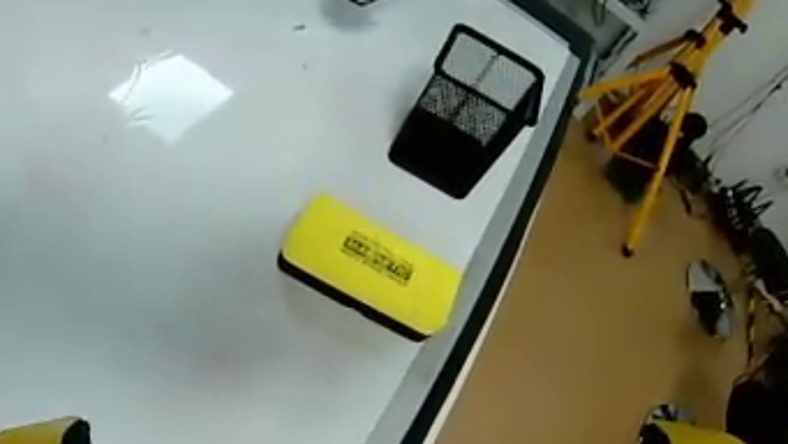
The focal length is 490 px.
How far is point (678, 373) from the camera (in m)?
1.422
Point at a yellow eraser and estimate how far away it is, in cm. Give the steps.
Location: (340, 253)
Opposite edges: (294, 227), (450, 314)
Apparent size = √((450 − 294)² + (314 − 227)²) = 179 px
True size ≈ 10.8 cm
Depth = focal length × true size / apparent size = 490 × 10.8 / 179 = 29.6 cm
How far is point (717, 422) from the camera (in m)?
1.364
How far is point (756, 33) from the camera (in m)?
1.623
